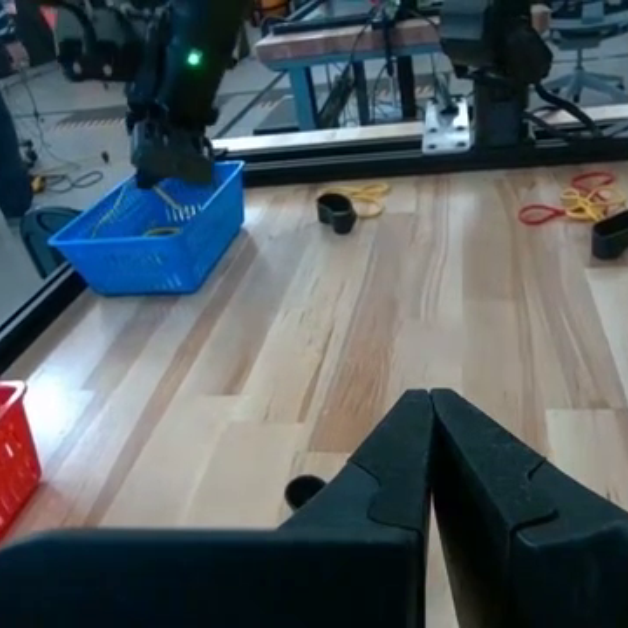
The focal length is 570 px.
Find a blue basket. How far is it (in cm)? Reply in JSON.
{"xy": [128, 262], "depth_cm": 43.0}
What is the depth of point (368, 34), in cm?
147.5
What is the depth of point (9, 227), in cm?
295.5
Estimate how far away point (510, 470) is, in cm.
7.1
